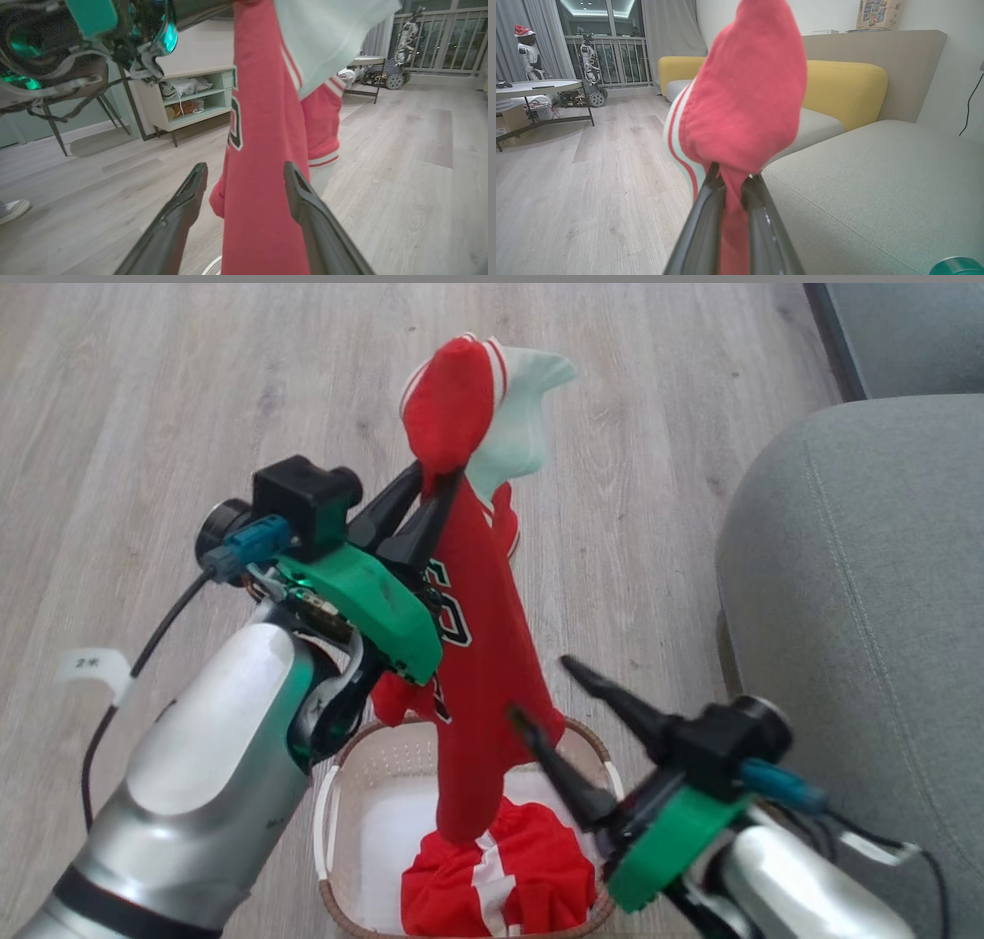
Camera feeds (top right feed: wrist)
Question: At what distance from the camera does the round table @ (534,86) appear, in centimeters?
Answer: Approximately 152.9cm

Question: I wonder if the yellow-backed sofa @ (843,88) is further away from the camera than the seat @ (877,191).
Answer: Yes

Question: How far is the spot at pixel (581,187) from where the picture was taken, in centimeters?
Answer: Approximately 103.1cm

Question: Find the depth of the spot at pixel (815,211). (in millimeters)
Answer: Approximately 485mm

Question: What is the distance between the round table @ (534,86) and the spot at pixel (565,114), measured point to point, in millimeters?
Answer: Approximately 868mm

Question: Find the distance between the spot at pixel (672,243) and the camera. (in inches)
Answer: Approximately 28.6in

